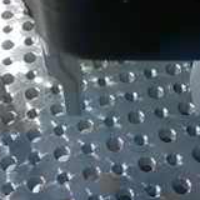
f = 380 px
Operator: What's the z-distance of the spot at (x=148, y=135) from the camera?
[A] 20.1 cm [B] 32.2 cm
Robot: [A]
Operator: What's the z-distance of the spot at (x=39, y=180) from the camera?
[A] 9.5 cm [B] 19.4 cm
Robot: [B]
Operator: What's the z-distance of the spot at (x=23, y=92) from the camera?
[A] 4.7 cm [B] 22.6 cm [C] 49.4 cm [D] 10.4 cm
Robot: [B]
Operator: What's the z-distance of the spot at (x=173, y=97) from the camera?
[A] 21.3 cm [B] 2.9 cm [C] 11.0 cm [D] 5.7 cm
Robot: [A]
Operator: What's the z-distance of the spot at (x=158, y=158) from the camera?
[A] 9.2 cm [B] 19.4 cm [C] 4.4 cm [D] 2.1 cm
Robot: [B]
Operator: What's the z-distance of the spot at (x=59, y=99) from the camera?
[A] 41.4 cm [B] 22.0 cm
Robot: [B]
